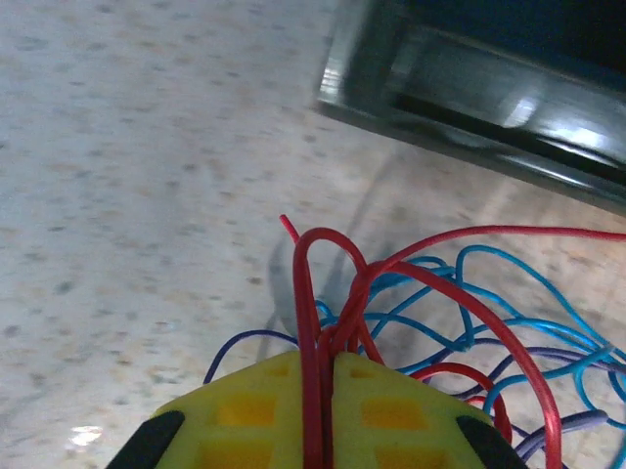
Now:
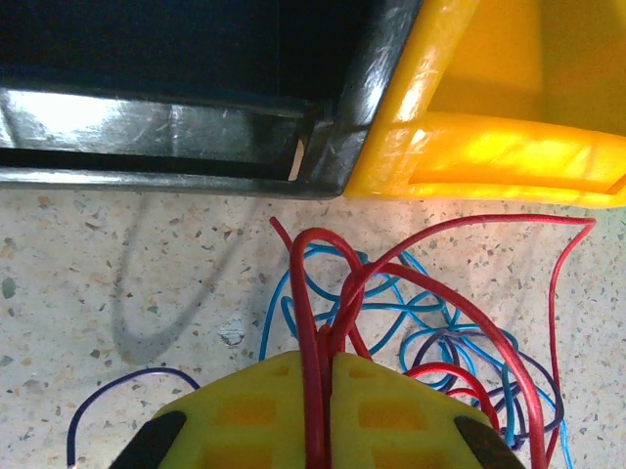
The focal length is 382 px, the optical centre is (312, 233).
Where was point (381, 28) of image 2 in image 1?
out of view
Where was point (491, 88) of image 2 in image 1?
out of view
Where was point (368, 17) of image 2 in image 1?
out of view
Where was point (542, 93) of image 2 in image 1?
out of view
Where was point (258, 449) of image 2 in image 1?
on the gripper
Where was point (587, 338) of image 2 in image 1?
out of view
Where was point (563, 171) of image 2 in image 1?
out of view
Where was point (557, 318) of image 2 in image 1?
out of view
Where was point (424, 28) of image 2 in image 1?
out of view
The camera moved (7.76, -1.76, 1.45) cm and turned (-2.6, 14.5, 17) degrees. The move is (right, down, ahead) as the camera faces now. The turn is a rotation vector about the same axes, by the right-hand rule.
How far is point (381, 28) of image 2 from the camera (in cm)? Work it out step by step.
Same point in image 1: out of view, so can't triangulate
Depth ≈ 7.1 cm
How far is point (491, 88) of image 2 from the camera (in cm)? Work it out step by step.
Same point in image 1: out of view, so can't triangulate
Depth ≈ 15.9 cm
